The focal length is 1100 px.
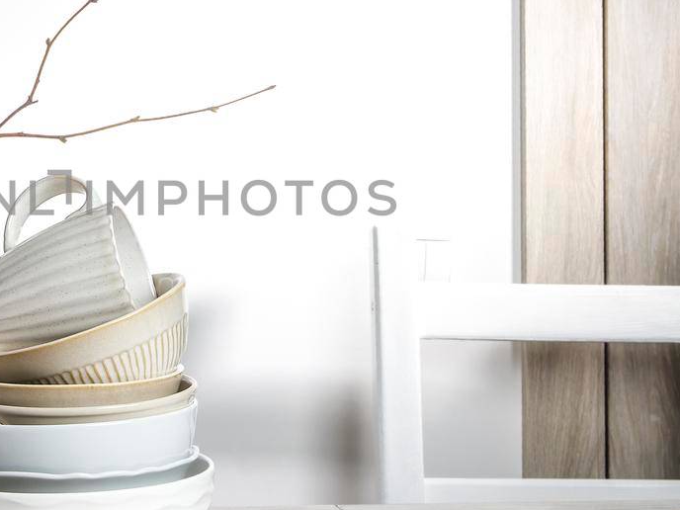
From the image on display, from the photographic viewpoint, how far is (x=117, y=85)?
1.60 meters

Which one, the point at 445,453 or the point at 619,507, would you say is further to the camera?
the point at 445,453

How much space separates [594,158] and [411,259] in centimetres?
51

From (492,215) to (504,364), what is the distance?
0.76 ft

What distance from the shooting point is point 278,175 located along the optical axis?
1.68 metres

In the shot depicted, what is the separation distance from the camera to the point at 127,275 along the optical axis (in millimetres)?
794

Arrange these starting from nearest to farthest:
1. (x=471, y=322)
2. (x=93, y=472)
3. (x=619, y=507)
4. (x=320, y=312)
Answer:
(x=93, y=472) < (x=619, y=507) < (x=471, y=322) < (x=320, y=312)

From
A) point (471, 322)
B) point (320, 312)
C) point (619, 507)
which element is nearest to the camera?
point (619, 507)

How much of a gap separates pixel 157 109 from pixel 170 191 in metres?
0.12

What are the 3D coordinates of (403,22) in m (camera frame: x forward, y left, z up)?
(1.72, -0.10, 0.36)

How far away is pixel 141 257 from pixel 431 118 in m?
1.00

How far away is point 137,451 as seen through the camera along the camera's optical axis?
0.73 meters

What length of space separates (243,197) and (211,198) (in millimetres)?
50

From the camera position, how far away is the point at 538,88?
69.2 inches

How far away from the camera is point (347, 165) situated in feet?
5.60

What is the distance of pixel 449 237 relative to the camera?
1752mm

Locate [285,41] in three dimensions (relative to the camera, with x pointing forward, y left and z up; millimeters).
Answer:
(1672, 84, 326)

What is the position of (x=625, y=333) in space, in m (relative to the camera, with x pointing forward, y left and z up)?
(1.47, -0.35, -0.10)

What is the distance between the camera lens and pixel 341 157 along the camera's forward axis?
1.70 metres

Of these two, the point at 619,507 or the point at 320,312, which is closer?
the point at 619,507

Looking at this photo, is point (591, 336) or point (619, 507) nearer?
point (619, 507)

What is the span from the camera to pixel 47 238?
28.9 inches

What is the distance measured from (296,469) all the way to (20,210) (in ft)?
3.18
